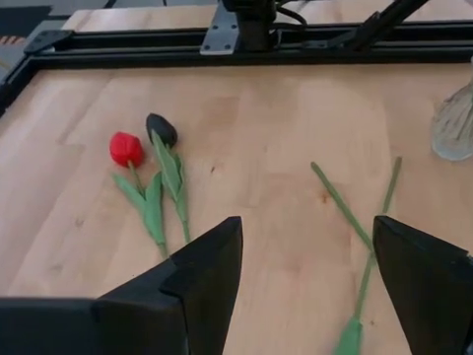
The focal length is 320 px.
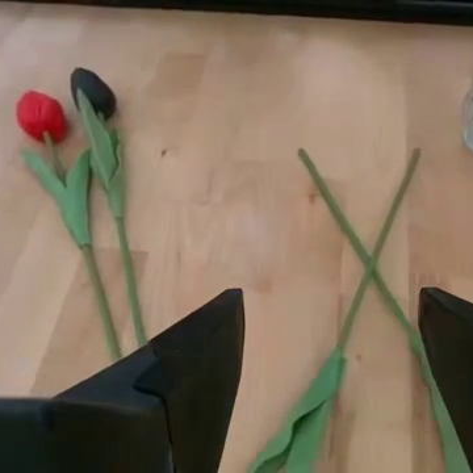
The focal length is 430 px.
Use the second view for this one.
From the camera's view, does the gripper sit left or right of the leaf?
Right.
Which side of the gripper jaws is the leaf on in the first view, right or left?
Left.
